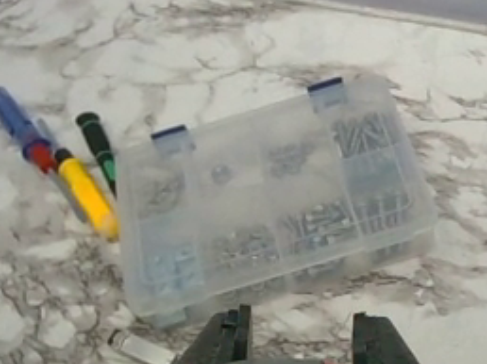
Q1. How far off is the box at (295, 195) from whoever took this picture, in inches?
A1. approx. 19.3 in

